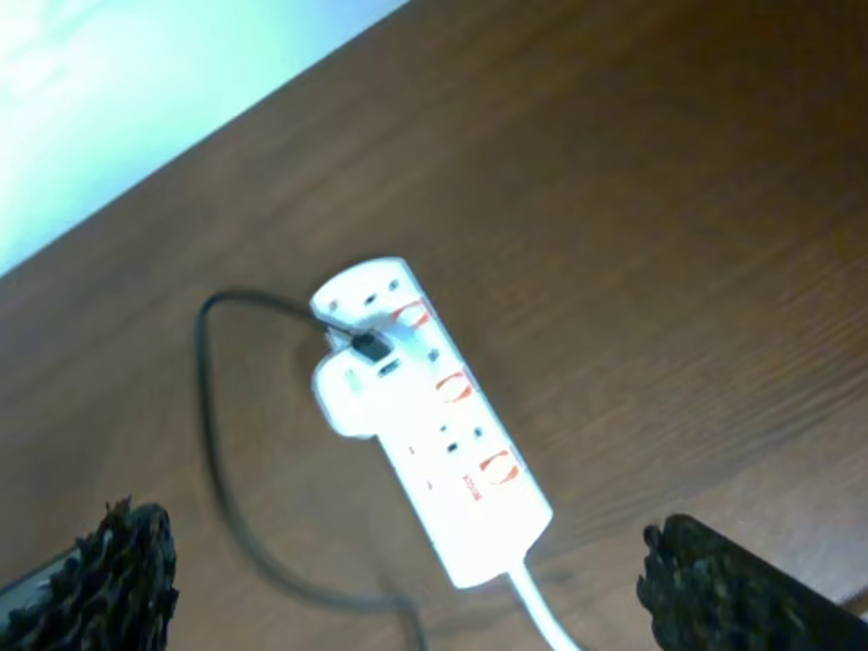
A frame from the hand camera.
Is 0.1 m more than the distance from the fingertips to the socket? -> No.
